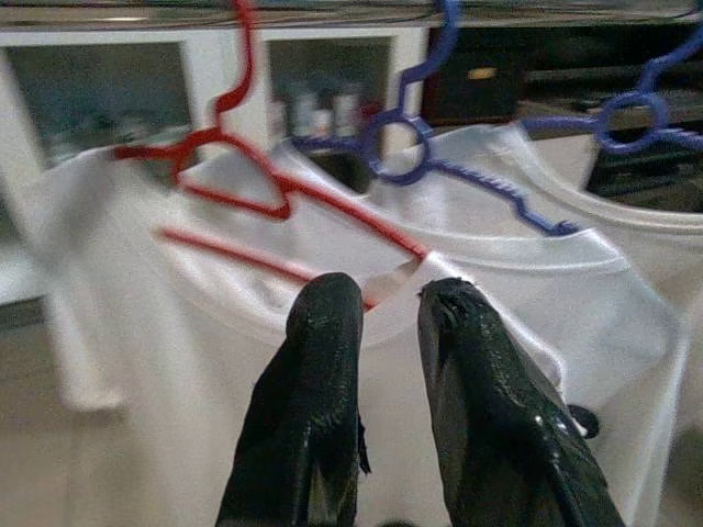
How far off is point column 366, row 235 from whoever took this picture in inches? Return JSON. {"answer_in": 11.0}
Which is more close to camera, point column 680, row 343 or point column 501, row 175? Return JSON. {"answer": "point column 680, row 343"}
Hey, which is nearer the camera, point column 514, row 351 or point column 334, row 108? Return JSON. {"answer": "point column 514, row 351"}
